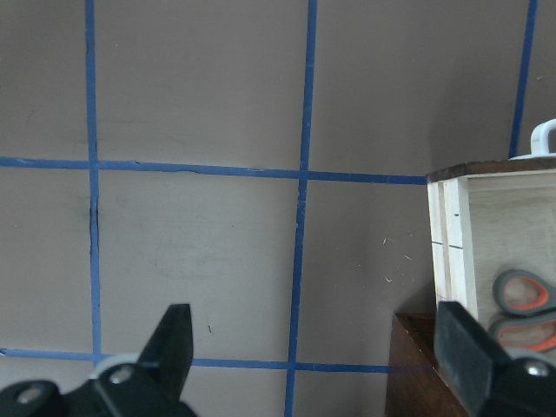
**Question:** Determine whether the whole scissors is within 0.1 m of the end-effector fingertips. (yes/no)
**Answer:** No.

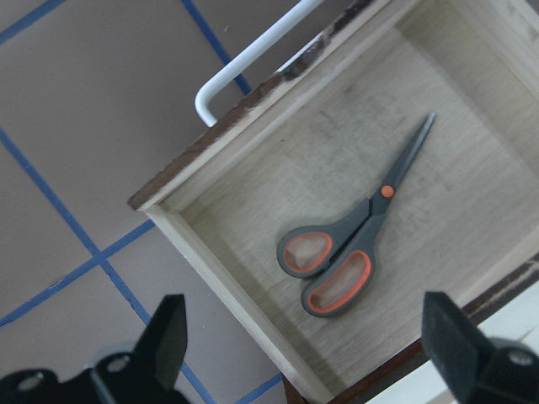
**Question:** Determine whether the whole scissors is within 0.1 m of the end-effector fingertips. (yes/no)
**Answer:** No.

